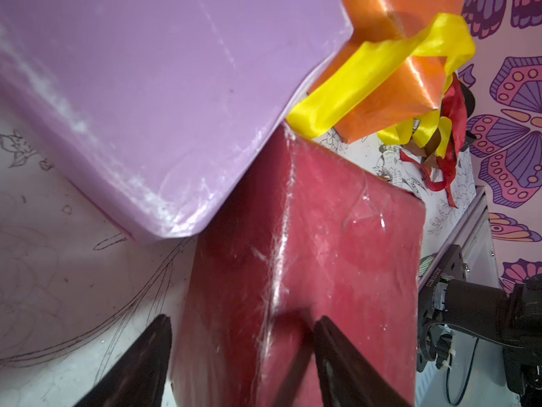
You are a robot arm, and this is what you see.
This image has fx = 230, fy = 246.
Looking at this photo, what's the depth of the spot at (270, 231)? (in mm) 88
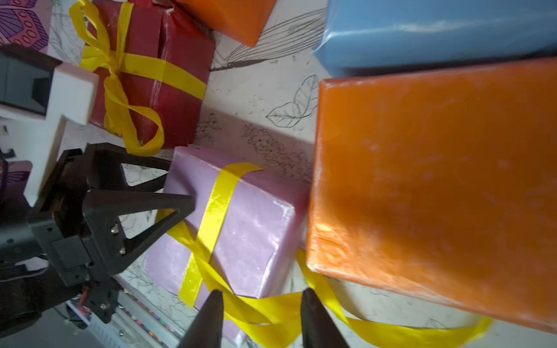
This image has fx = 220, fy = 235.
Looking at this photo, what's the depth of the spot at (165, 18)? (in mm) 207
